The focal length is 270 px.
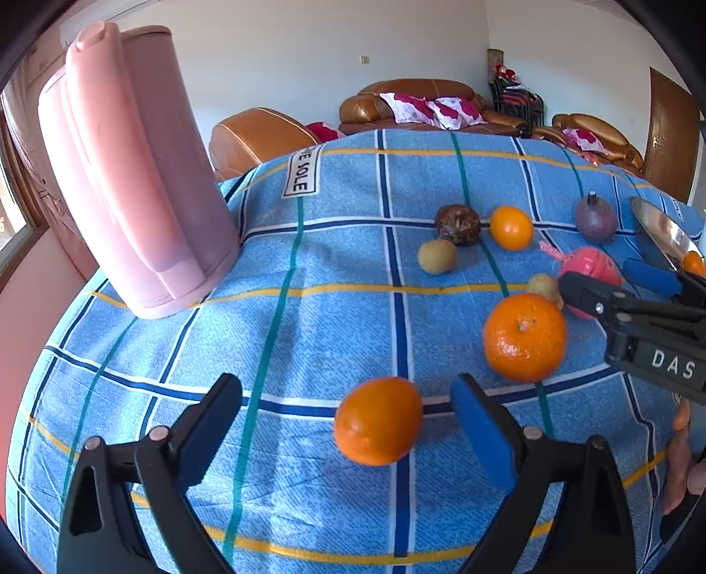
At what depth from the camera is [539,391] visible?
11.3cm

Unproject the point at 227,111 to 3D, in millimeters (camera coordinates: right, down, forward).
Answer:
(-922, -1490, 1571)

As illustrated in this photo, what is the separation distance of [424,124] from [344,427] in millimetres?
2278

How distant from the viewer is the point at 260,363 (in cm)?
14.8

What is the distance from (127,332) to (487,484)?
0.279m

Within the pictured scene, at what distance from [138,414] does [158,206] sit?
0.432 ft

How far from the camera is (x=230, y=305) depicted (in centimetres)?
18.4

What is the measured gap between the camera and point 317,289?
0.180 meters

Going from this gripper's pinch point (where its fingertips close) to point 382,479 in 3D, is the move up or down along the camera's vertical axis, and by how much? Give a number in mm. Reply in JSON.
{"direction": "down", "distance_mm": 43}

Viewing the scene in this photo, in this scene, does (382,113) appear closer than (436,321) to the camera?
No

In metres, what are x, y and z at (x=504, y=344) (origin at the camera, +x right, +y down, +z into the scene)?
(0.074, 0.020, 0.108)

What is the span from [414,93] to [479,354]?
283.9 cm

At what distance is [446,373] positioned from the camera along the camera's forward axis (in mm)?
131

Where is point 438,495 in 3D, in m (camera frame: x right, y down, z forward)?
(0.040, 0.083, 0.089)

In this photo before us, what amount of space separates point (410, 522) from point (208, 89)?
2.383 m

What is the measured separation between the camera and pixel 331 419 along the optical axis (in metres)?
0.124

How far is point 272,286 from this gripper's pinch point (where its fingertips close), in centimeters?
9.0

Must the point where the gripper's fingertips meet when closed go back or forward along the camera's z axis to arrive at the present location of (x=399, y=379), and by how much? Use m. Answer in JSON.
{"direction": "back", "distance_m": 0.019}

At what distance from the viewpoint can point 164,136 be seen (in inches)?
4.86

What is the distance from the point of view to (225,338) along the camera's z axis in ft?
0.535

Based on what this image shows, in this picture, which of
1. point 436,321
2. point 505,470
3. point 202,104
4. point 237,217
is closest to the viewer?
point 505,470

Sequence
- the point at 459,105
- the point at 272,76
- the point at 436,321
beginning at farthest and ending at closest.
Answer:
the point at 459,105
the point at 272,76
the point at 436,321

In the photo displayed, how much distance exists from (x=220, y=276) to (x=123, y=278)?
8.7cm

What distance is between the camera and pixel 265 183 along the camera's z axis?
25.8 cm

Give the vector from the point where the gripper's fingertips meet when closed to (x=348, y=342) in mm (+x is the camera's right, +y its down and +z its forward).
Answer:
(2, -12, 21)

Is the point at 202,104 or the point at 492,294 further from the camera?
the point at 202,104
